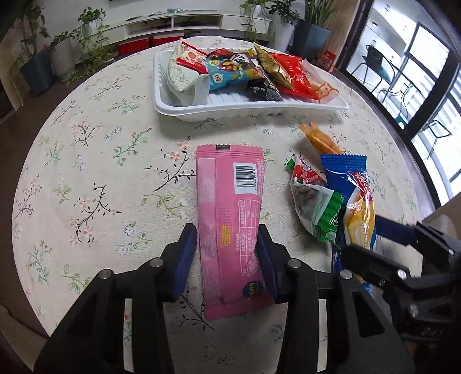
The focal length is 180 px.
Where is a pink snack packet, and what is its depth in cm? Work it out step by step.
Pixel: (228, 207)
Opposite edges: (199, 233), (258, 228)
Size in pixels = sqrt((258 - 199)**2 + (233 - 228)**2) = 59 px
Physical size ~ 3.5 cm
Distance from the camera = focal length * physical size / size in pixels = 180 * 3.5 / 59 = 10.7 cm
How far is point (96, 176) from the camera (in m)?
0.135
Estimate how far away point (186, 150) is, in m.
0.160
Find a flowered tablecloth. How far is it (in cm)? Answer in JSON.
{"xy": [101, 173], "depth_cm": 13.7}
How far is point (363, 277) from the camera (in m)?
0.079
